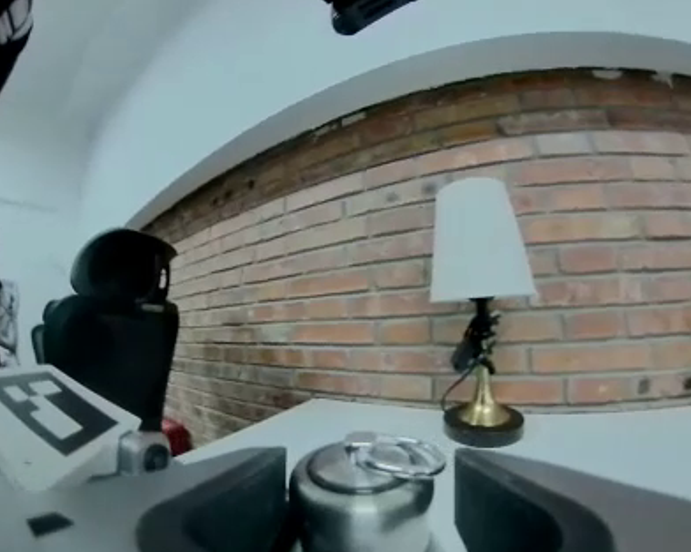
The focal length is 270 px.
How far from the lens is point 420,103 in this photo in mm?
580

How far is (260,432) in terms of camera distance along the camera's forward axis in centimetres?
40.9

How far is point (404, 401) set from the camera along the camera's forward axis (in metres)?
0.514

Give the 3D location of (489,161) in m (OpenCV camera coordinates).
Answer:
(0.288, -0.242, 0.494)

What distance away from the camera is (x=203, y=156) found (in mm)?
737

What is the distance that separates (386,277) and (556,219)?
1.172ft

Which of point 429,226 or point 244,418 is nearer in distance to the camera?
point 429,226

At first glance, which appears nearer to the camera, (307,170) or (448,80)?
(448,80)

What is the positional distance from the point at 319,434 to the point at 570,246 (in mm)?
566

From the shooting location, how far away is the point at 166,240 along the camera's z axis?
1.104 meters

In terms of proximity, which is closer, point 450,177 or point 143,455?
point 143,455

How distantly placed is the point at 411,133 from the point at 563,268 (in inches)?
17.07

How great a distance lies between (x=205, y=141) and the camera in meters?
0.743

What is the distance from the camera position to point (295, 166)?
2.435 feet

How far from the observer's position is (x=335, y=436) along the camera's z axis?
39.3cm

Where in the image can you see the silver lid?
(369, 510)

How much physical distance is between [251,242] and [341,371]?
0.472m

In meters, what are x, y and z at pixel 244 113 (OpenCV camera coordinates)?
(-0.272, -0.443, 0.662)
